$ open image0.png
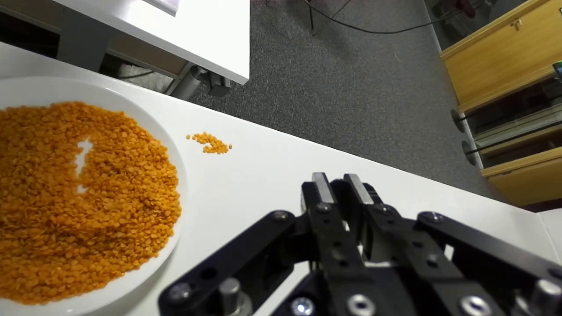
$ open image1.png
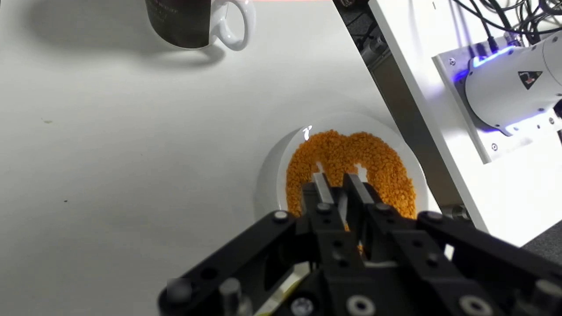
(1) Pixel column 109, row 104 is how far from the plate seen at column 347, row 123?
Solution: Looks like 0.25m.
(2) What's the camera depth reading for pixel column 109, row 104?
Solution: I'd estimate 0.32m.
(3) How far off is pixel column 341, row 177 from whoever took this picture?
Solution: Maybe 0.35m.
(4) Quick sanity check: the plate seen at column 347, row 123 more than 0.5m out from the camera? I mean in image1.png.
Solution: no
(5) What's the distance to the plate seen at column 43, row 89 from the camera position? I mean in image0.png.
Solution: The camera is 0.25m from the plate seen at column 43, row 89.
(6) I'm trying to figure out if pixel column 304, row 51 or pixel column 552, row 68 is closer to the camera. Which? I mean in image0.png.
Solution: I'd say pixel column 304, row 51.
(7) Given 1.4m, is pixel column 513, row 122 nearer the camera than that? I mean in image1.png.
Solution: yes
